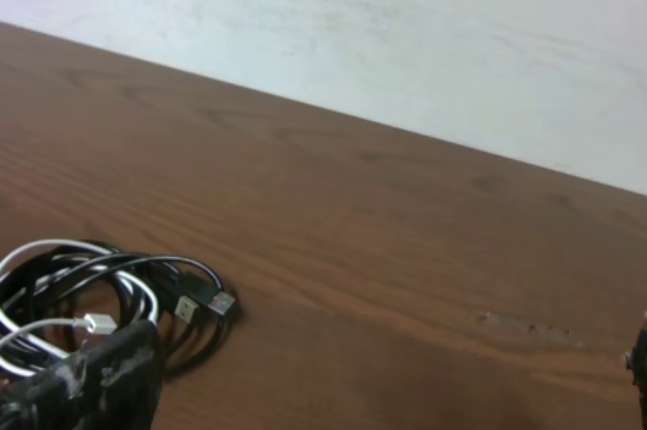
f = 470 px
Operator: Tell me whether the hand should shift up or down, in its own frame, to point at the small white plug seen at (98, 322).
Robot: Down
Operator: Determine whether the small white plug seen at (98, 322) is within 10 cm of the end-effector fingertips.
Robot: No
